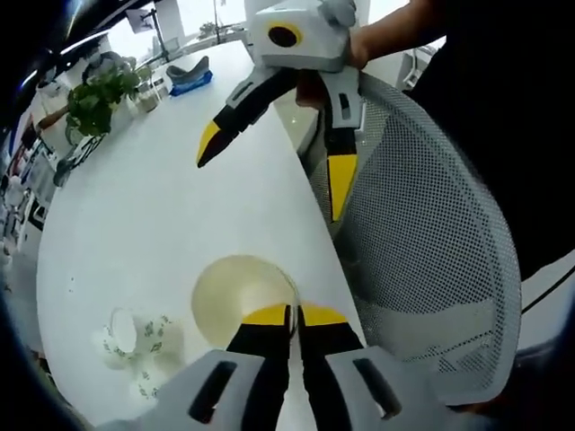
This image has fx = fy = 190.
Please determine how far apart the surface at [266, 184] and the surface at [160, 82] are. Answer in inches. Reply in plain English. Around 27.5 inches.
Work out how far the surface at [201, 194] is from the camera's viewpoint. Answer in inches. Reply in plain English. 11.4 inches or so.
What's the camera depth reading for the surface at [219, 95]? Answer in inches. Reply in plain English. About 18.4 inches.
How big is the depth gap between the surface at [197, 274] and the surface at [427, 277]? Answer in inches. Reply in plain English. It's 1.8 inches deeper.
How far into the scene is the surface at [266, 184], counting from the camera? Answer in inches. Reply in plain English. 11.7 inches or so.
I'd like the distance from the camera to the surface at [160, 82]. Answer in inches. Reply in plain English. I'd estimate 18.6 inches.
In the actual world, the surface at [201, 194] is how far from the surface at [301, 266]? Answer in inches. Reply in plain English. Estimated: 7.8 inches.
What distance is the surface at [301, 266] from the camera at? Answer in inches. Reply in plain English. Depth: 9.2 inches.
